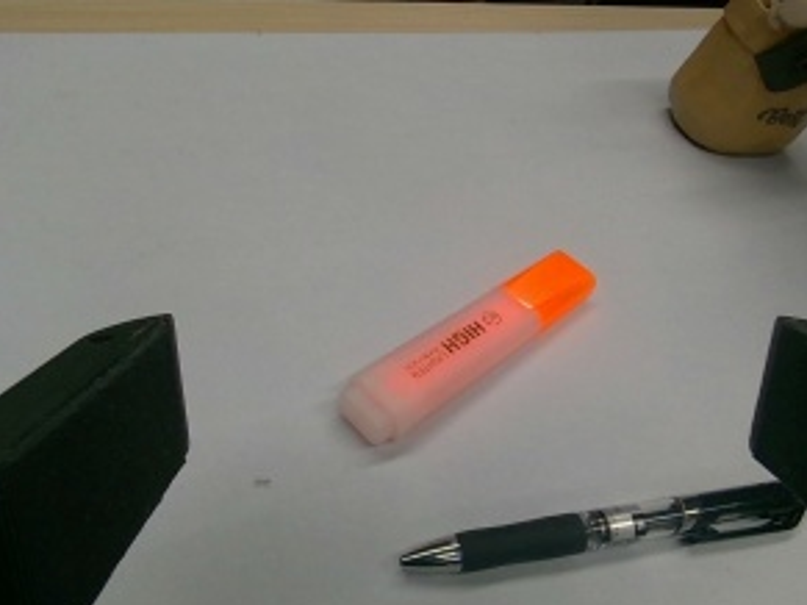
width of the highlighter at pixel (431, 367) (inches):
0.9
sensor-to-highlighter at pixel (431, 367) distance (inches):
7.8
